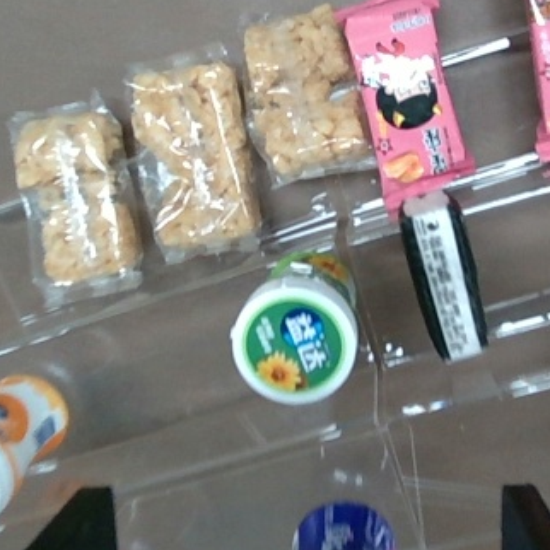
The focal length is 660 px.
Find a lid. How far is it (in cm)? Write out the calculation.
Pixel: (292, 333)
Edges: (268, 396), (324, 283)
Apparent size = √((324 - 268)² + (396 - 283)²) = 126 px
Physical size ≈ 5.7 cm
Distance = focal length · physical size / apparent size = 660 · 5.7 / 126 = 29.9 cm
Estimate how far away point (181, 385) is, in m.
0.476
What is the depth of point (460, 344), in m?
0.315
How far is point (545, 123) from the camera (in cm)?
36.8
